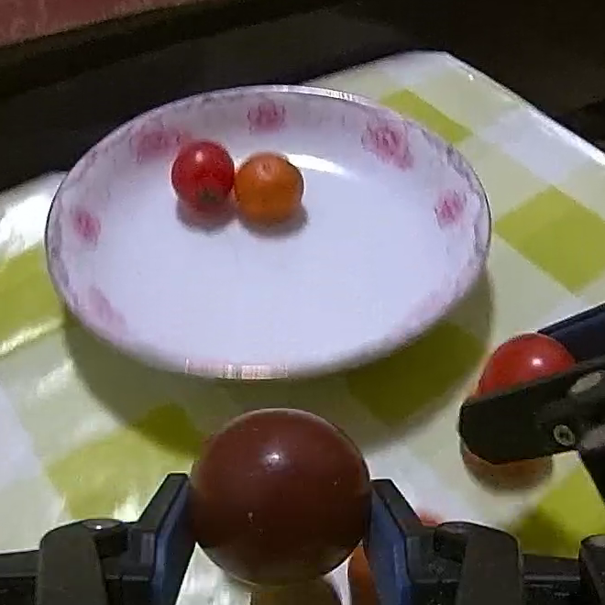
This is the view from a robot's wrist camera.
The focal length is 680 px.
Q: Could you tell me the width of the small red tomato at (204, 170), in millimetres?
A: Roughly 30 millimetres.
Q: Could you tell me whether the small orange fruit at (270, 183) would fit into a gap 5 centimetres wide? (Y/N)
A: Y.
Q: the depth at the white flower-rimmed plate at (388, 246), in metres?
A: Roughly 0.295 metres.
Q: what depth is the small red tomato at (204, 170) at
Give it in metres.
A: Roughly 0.298 metres.
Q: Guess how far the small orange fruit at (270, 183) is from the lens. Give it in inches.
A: Roughly 11.5 inches.
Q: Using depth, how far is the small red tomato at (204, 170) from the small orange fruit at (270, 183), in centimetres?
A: Roughly 3.1 centimetres.
